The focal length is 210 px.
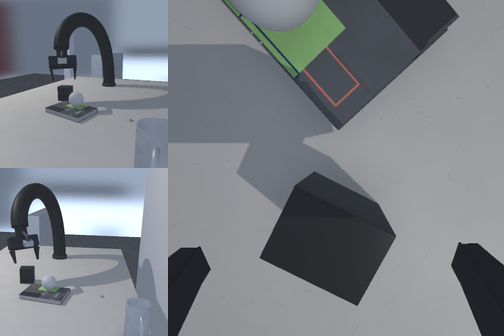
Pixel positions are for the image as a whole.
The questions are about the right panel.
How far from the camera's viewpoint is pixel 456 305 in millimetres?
187

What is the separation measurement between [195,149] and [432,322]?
0.858 feet

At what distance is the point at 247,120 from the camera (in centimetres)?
18.1

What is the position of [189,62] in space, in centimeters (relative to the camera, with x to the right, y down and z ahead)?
(-12.1, -8.7, 17.9)

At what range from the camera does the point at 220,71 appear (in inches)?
7.03

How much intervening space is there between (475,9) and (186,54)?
0.775ft

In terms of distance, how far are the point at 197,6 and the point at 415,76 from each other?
0.185 meters

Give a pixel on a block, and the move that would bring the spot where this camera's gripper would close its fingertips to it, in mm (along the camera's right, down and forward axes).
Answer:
(330, 237), offset (-1, 4, 34)

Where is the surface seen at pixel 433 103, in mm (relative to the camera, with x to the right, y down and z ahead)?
(81, -53, 172)

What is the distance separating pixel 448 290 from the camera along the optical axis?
0.611 ft

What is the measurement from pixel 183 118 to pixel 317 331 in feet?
0.737

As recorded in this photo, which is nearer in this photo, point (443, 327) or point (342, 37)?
point (342, 37)

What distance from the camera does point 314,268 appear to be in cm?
11.8

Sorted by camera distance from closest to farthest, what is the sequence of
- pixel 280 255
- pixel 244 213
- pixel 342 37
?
1. pixel 280 255
2. pixel 342 37
3. pixel 244 213

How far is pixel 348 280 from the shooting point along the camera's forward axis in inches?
4.64

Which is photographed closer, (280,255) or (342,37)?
(280,255)

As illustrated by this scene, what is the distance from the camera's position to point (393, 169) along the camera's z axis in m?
0.179

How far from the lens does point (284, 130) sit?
0.180 m
